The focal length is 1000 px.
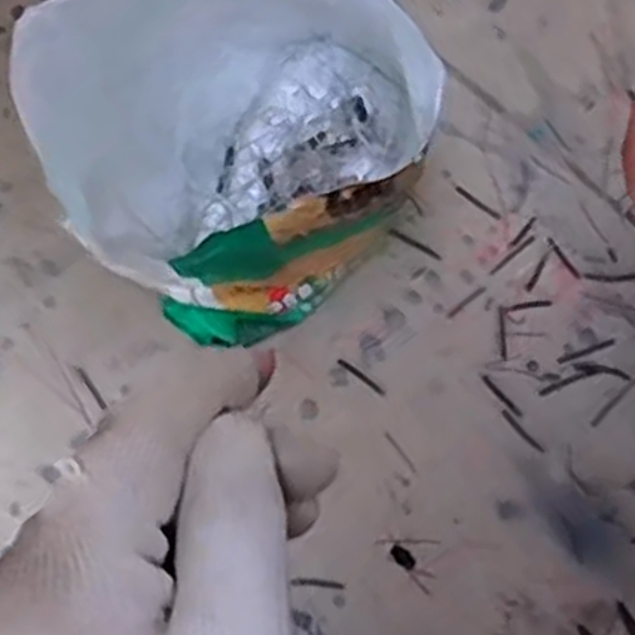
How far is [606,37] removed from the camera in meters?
0.801

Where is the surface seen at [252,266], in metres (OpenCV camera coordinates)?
(-0.040, -0.032, 0.615)

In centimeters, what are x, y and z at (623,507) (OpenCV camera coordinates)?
(22.9, 14.1, 75.5)

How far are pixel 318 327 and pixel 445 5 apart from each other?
0.952ft

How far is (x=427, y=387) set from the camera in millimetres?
770

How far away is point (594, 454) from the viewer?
76.0cm

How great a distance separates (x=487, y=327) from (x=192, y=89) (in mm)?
292

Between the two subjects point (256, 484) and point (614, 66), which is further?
point (614, 66)

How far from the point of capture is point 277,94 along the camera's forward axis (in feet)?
2.564

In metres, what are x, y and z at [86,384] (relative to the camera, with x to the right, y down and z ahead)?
(-0.177, 0.050, 0.790)

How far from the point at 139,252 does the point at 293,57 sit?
0.196 metres

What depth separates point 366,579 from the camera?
29.77 inches

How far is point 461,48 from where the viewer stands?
800mm

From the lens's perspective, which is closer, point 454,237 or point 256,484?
point 256,484

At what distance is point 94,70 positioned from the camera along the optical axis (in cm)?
65.4

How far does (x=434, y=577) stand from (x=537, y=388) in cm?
15.9

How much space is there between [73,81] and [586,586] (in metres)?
0.510

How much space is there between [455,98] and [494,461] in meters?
0.288

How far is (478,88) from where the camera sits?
31.16 inches

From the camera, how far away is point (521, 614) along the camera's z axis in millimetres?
751
